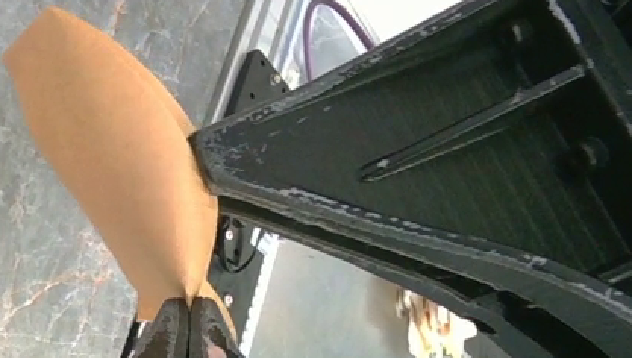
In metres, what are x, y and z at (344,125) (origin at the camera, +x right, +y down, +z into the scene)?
(0.006, -0.012, 0.149)

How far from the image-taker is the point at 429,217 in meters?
0.144

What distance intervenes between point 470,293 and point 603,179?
3.7 centimetres

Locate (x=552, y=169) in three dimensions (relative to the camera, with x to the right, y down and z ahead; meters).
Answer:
(0.049, -0.002, 0.152)

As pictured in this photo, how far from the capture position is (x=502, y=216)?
0.481 feet

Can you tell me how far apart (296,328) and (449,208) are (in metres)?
0.508

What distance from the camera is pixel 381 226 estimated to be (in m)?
0.141

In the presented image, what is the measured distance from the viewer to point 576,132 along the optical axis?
0.493 ft

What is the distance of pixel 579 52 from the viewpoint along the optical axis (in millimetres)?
144

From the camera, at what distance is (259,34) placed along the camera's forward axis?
63.6cm

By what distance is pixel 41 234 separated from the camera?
1.290ft

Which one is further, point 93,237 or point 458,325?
point 458,325

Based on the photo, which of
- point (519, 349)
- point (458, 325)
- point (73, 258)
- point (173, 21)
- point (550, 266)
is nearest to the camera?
point (550, 266)

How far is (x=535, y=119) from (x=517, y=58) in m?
0.014

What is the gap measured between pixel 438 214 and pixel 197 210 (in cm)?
5.1

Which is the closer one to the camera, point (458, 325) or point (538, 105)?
point (538, 105)

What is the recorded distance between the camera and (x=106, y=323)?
0.431 m

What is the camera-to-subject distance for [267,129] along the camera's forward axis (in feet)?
0.479

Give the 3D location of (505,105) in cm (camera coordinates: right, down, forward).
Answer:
(3.8, -1.5, 14.5)

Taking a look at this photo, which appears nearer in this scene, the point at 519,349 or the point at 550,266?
the point at 550,266

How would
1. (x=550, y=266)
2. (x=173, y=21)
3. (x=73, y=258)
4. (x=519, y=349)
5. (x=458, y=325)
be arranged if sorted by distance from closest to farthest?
(x=550, y=266) → (x=519, y=349) → (x=73, y=258) → (x=173, y=21) → (x=458, y=325)

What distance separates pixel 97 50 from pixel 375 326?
2.191ft

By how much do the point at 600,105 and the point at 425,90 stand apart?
0.034 meters
